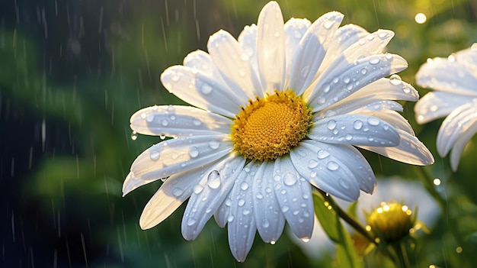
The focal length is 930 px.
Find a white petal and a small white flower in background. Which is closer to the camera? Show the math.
White petal: at (178, 121), depth: about 23.2 cm
Small white flower in background: at (372, 201), depth: about 26.1 cm
Compare the depths: 23.2 < 26.1
Closer to the camera: white petal
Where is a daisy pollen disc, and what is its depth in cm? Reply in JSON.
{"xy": [270, 126], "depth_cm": 23.6}
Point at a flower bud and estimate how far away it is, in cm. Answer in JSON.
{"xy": [391, 221], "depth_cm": 22.9}
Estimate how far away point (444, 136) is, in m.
0.211
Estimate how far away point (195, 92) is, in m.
0.242
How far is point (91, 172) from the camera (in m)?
0.331
